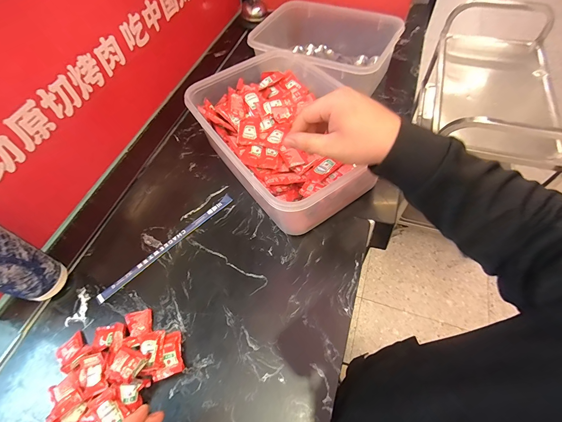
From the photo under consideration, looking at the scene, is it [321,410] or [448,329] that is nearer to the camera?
[321,410]

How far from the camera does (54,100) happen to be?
1.467ft

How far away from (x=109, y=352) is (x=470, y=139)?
1.260 metres

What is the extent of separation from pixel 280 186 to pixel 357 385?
30.2 cm

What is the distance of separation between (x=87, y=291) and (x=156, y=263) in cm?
11.1

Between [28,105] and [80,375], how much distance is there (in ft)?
1.260

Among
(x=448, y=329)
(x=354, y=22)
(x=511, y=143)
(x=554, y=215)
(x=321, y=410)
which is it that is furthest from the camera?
(x=448, y=329)

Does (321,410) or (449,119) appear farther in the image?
(449,119)

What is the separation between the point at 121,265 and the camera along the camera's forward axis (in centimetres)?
74.3

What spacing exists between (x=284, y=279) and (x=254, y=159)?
20.3cm

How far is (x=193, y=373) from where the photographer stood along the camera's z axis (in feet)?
1.267

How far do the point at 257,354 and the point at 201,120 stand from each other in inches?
14.71

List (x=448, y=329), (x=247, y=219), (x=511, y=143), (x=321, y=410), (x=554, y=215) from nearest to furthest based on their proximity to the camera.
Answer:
(x=554, y=215) < (x=321, y=410) < (x=247, y=219) < (x=511, y=143) < (x=448, y=329)

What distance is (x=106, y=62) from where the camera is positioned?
0.516 m

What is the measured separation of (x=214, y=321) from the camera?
0.420m

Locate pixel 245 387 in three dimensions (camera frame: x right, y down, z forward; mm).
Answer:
(-46, 229, 375)

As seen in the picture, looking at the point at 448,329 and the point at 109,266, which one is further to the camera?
the point at 448,329

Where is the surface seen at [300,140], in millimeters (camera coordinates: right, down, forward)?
(24, -87, 356)

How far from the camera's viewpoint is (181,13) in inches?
33.31

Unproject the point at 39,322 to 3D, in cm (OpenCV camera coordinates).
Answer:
(-36.3, 16.8, 43.4)

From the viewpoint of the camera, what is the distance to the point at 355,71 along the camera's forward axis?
1.873 ft

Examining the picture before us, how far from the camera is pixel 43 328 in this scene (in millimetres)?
429

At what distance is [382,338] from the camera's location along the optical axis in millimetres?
1426
